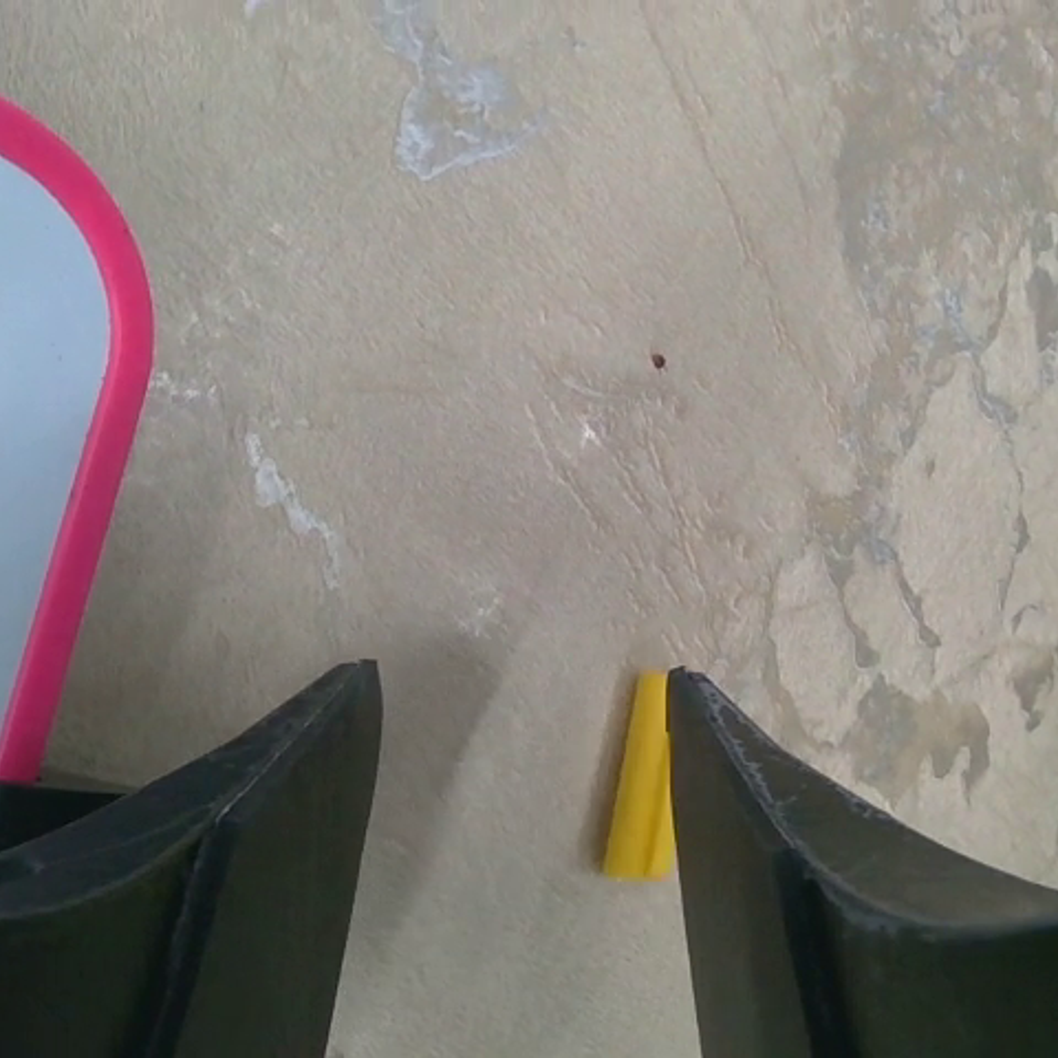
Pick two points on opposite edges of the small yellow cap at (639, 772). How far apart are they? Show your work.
Actual size: about 4.2 cm
Endpoints: (639, 673), (639, 880)
Size in the image = 880 - 673 = 207 px
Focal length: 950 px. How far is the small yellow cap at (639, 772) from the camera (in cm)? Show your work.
Distance = focal length * actual size / size in the image = 950 * 4.2 / 207 = 19.3 cm
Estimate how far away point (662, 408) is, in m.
0.201
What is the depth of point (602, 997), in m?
0.191
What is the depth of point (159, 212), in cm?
15.9
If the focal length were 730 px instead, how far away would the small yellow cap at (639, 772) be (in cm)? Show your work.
Distance = focal length * actual size / size in the image = 730 * 4.2 / 207 = 14.8 cm
